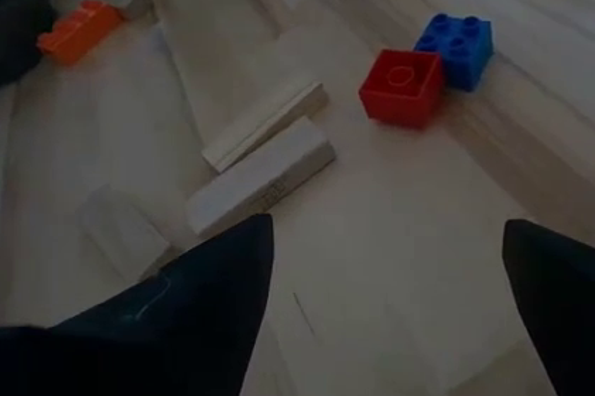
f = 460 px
**Question:** Suppose someone pokes the red block at [400, 89] so it slides left in the picture; does it go toward the centre or away from the centre of the frame?
**Answer:** toward the centre

**Question:** If the blue brick at [454, 37] were pushed to the left in the image, would it end up nearer the photo's centre?
**Answer:** yes

